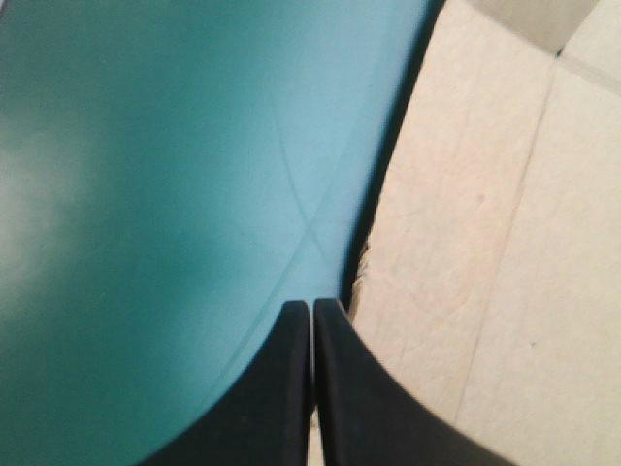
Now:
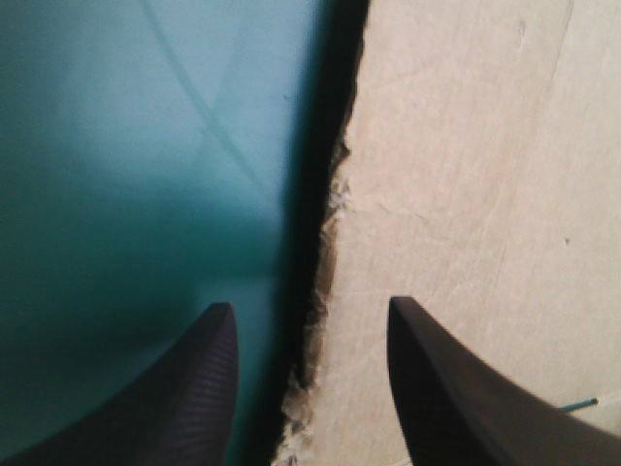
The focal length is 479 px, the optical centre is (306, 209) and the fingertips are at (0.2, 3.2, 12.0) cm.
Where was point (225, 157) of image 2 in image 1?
[311, 244]
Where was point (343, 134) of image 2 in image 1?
[365, 238]
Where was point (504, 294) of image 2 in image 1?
[479, 369]
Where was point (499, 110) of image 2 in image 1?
[465, 242]
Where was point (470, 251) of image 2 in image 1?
[447, 327]
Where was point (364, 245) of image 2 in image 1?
[374, 299]
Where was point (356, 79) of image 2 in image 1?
[375, 214]
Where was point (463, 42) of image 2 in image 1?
[438, 203]
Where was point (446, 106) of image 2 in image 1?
[427, 234]
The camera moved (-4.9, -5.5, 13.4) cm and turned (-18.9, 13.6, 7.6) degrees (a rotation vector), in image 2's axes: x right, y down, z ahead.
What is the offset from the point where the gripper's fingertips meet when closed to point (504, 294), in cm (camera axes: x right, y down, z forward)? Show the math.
Match in image 1: (479, 369)
Lens distortion: small
Without the rotation = (479, 369) rotated by (18.9, -13.6, -7.6) degrees = (361, 187)
Parallax in x = 361 − 504 = -143 px
Pixels from centre = 361 − 306 = 55 px
Depth = (focal length × move right − pixels from centre × move ahead) / parallax = (479 × (-4.9) − 55 × 13.4) / (-143) = (-2347.1 − 737) / (-143) = -3084.1 / (-143) = 21.6 cm
Right of the camera = (x − centre x) × depth / focal length = (504 − 306) × 21.6 / 479 = 8.9 cm
Down from the camera = (y − centre y) × depth / focal length = (294 − 209) × 21.6 / 479 = 3.8 cm
Offset = (right, down, depth) − fingertips = (8.9, 3.8, 21.6) − (0.2, 3.2, 12.0) = (8.7, 0.6, 9.6) cm
Is that point where the fingertips would close? no
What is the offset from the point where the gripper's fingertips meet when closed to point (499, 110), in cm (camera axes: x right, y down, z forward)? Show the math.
Match in image 1: (465, 242)
Lens distortion: small
Without the rotation = (465, 242) rotated by (18.9, -13.6, -7.6) degrees = (341, 69)
Parallax in x = 341 − 499 = -158 px
Pixels from centre = 341 − 306 = 35 px
Depth = (focal length × move right − pixels from centre × move ahead) / parallax = (479 × (-4.9) − 35 × 13.4) / (-158) = (-2347.1 − 469) / (-158) = -2816.1 / (-158) = 17.8 cm
Right of the camera = (x − centre x) × depth / focal length = (499 − 306) × 17.8 / 479 = 7.2 cm
Down from the camera = (y − centre y) × depth / focal length = (110 − 209) × 17.8 / 479 = -3.7 cm
Offset = (right, down, depth) − fingertips = (7.2, -3.7, 17.8) − (0.2, 3.2, 12.0) = (7.0, -6.9, 5.8) cm
Is that point where the fingertips would close? no
